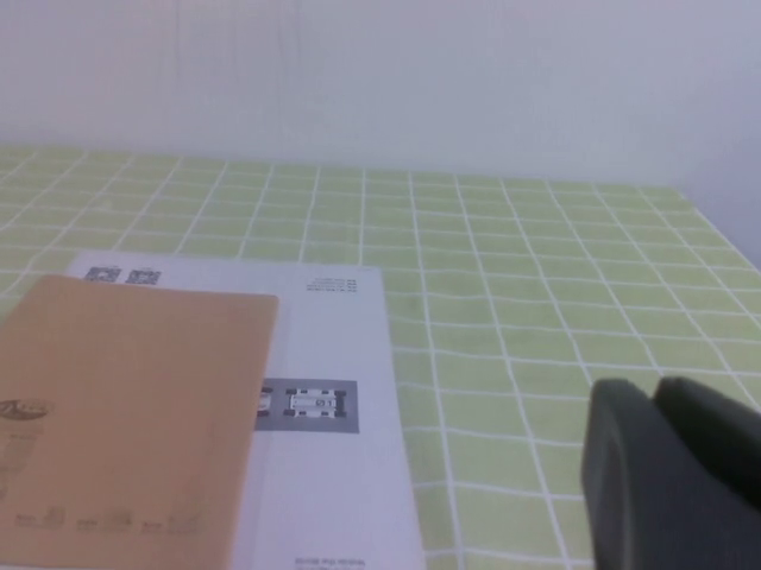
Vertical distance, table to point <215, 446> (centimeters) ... 3
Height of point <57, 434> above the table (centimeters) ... 3
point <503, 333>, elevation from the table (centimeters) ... 0
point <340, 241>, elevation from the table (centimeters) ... 0
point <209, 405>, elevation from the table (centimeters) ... 3
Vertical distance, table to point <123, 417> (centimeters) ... 3
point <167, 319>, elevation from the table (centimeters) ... 3
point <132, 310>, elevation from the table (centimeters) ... 3
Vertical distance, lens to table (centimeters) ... 25
